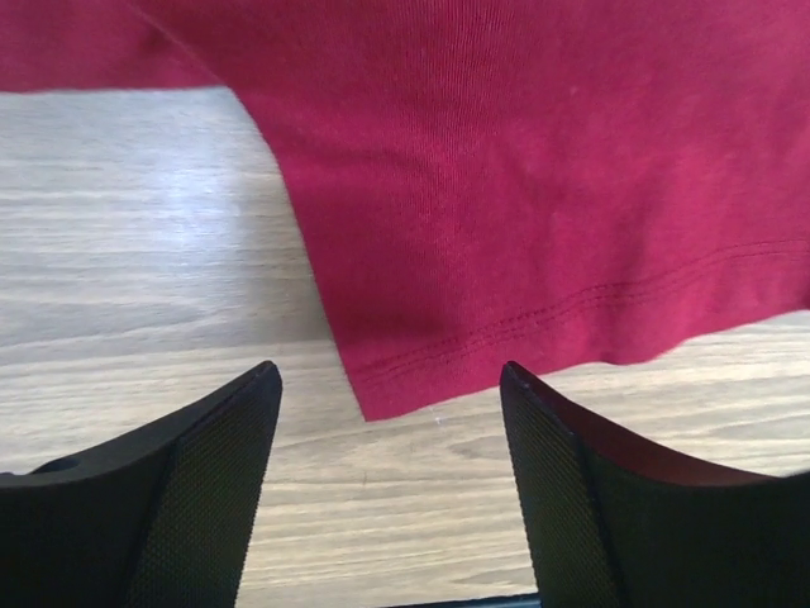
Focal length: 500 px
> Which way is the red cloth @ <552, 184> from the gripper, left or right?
right
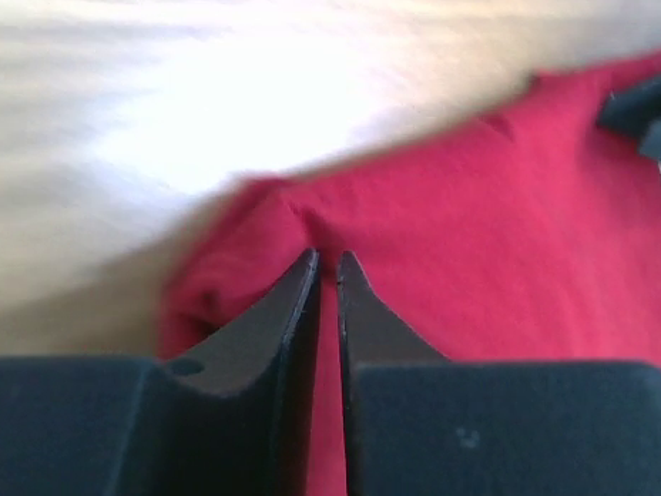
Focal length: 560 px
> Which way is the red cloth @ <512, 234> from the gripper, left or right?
right
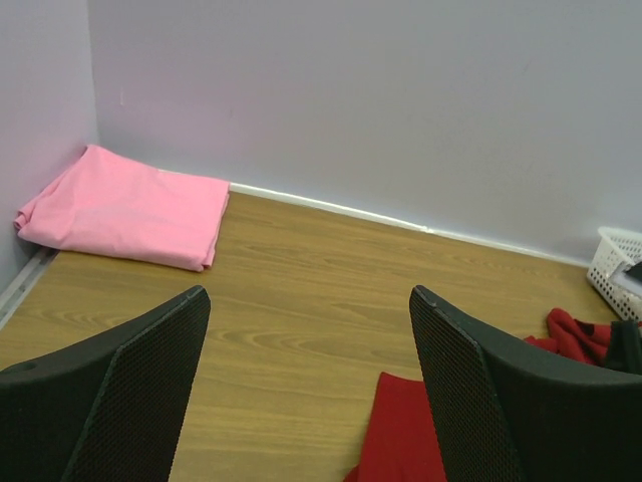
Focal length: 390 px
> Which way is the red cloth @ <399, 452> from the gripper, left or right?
right
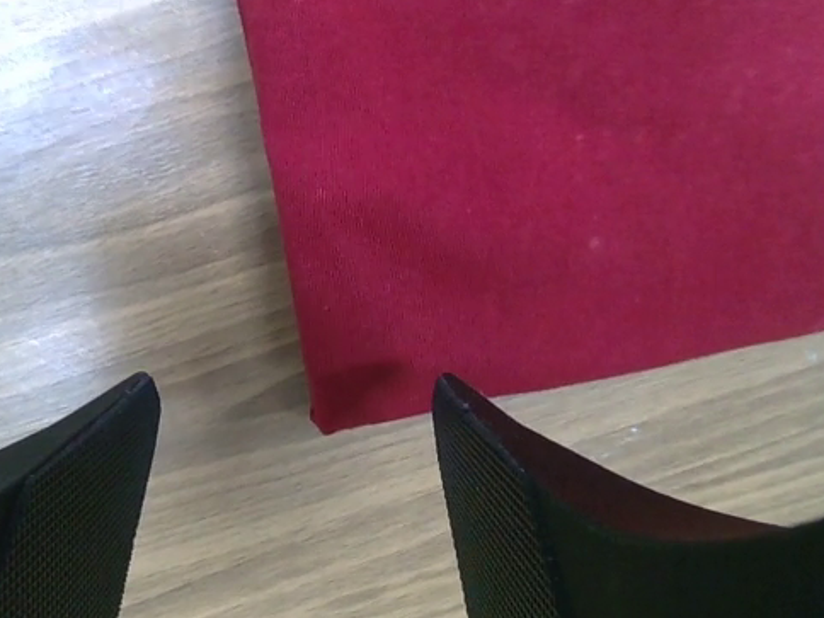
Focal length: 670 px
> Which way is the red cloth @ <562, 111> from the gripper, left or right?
right
